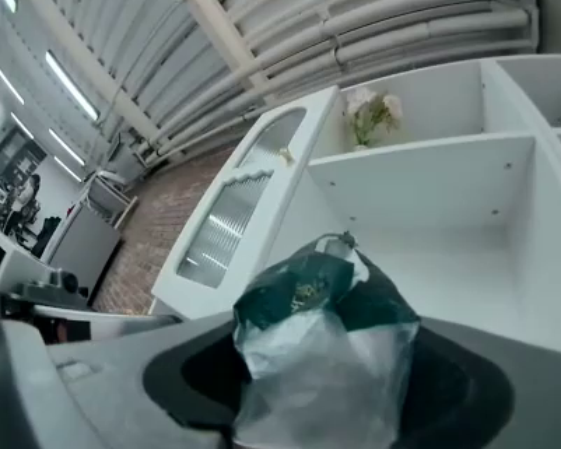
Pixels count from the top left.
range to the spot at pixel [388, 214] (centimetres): 43.1
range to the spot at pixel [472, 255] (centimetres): 32.3
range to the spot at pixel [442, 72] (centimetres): 35.0
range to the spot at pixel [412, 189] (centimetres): 34.1
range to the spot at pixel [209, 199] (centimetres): 54.2
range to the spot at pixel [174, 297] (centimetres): 39.8
